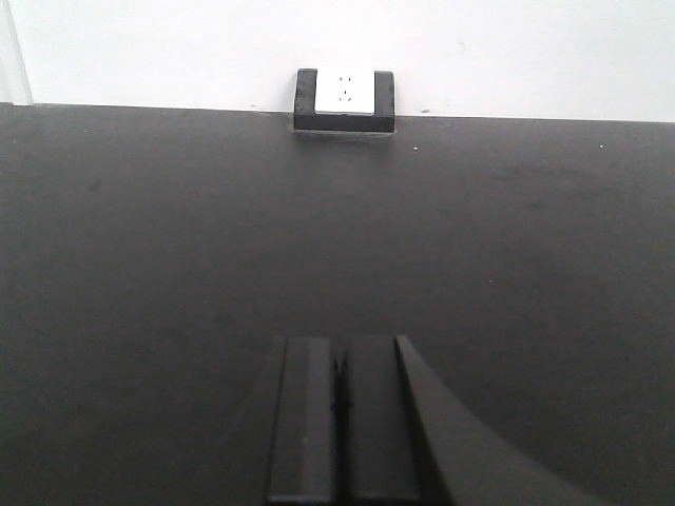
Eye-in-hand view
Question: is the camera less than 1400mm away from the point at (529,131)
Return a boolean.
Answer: True

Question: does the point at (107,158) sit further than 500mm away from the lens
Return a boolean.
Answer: True

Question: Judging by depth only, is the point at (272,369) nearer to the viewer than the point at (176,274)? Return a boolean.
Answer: True

